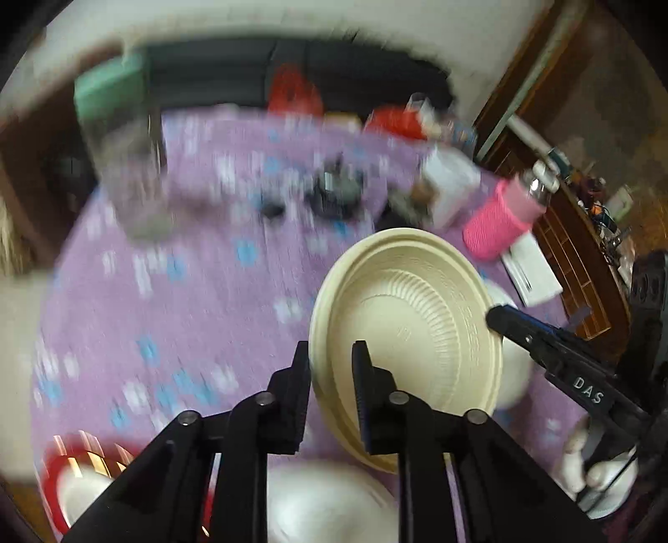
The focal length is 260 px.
purple flowered table position in the image: column 175, row 292
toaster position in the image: Not found.
